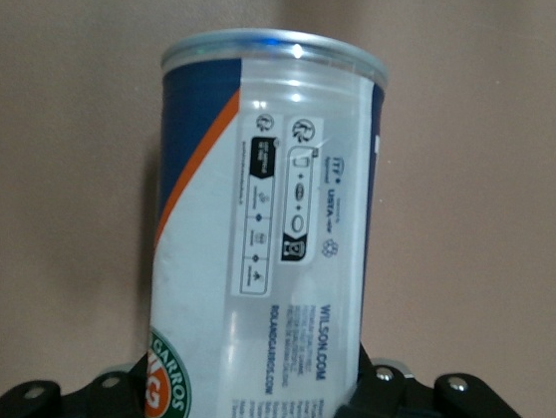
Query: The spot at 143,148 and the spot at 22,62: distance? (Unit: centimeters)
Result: 6.1 cm
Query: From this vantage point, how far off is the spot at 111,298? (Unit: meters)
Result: 0.167 m
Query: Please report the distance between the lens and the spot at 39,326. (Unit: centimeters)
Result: 16.1 cm
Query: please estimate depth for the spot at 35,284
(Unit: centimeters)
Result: 16.1 cm
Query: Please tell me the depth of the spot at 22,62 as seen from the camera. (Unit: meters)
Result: 0.163 m
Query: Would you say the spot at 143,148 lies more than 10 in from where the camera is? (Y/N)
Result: N
